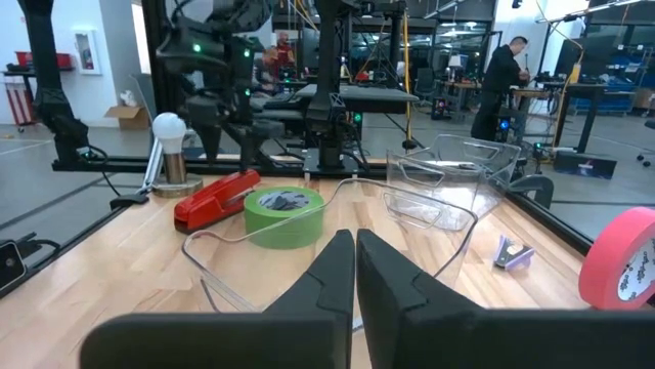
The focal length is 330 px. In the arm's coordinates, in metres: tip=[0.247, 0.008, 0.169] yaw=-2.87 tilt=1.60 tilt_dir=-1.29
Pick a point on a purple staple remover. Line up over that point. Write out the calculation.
Purple staple remover: at (508, 260)
Going straight down, the gripper lands: below the image
Error right in the image ≈ 0.238 m
Error up in the image ≈ 0.285 m
Image right, in the arm's axes = (cos(yaw), sin(yaw)) = (cos(-2.87), sin(-2.87)) = (-0.963, -0.268)
Image up, in the arm's axes = (-sin(yaw), cos(yaw)) = (0.268, -0.963)
Move = error right * image right + error up * image up = 0.238 * (-0.963, -0.268) + 0.285 * (0.268, -0.963) = (-0.153, -0.338) m
New position = tip + move = (0.247, 0.008) + (-0.153, -0.338) = (0.094, -0.330) m
Length of the move = sqrt((-0.153)^2 + (-0.338)^2) = 0.371 m
Lined up to begin with (within 0.02 m)? 0.371 >= 0.02, so no
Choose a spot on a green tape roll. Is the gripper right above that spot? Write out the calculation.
Green tape roll: at (273, 204)
Going straight down, the gripper lands: below the image
Error right in the image ≈ -0.083 m
Error up in the image ≈ 0.369 m
Image right, in the arm's axes = (cos(yaw), sin(yaw)) = (cos(-2.87), sin(-2.87)) = (-0.963, -0.268)
Image up, in the arm's axes = (-sin(yaw), cos(yaw)) = (0.268, -0.963)
Move = error right * image right + error up * image up = -0.083 * (-0.963, -0.268) + 0.369 * (0.268, -0.963) = (0.179, -0.333) m
New position = tip + move = (0.247, 0.008) + (0.179, -0.333) = (0.426, -0.325) m
Length of the move = sqrt(0.179^2 + (-0.333)^2) = 0.378 m
Lined up (within 0.02 m)? 0.378 >= 0.02, so no
